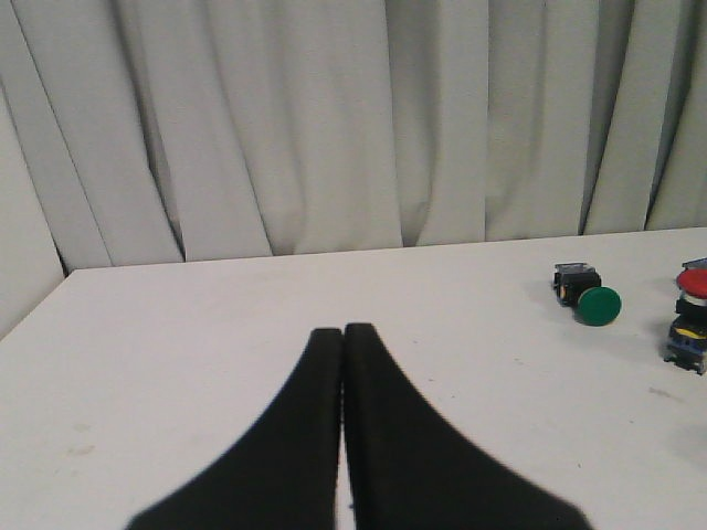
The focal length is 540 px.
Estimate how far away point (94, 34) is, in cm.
58.1
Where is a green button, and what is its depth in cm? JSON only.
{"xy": [600, 303], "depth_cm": 50.9}
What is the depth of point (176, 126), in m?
0.624
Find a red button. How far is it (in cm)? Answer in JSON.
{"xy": [686, 282], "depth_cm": 43.1}
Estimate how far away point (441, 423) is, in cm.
7.9
